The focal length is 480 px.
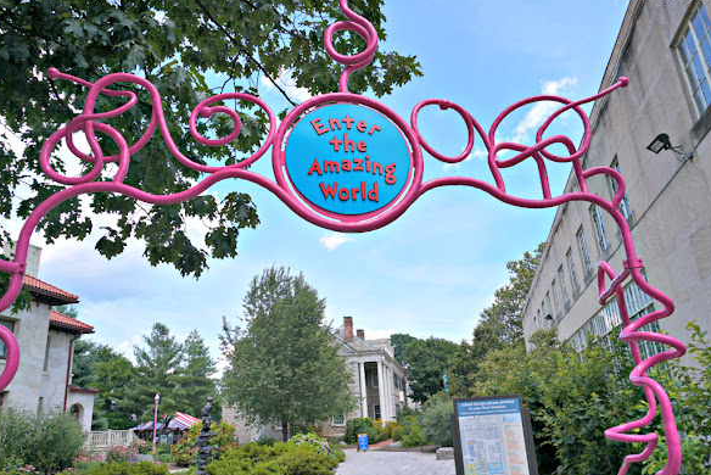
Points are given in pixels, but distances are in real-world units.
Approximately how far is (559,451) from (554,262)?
16.5 meters

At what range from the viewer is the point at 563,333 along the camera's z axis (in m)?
22.0

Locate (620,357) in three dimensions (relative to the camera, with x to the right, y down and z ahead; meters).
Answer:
(4.09, 1.85, 7.34)

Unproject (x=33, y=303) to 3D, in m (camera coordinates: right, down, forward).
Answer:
(-13.67, 2.82, 20.28)

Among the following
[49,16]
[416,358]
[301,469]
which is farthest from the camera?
[416,358]

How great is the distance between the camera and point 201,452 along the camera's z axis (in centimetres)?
1375

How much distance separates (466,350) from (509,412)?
141ft

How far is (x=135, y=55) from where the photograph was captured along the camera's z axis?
13.9ft

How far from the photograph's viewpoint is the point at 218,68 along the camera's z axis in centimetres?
594

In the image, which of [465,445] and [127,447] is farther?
[127,447]

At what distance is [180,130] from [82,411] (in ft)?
84.1

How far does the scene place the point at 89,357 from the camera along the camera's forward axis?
35.4m

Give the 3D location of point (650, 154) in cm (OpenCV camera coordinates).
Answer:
(614, -173, 996)

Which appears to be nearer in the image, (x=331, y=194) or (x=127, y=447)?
(x=331, y=194)

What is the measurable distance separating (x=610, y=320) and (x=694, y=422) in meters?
10.9

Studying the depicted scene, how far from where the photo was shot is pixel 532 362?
422 inches

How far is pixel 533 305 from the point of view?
31280mm

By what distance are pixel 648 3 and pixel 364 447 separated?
26.0 metres

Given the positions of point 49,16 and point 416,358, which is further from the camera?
point 416,358

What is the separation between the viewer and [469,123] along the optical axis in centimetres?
313

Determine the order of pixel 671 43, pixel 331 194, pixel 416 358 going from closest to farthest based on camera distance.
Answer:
pixel 331 194 → pixel 671 43 → pixel 416 358

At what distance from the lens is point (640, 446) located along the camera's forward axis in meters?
6.05

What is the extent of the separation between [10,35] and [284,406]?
802 inches
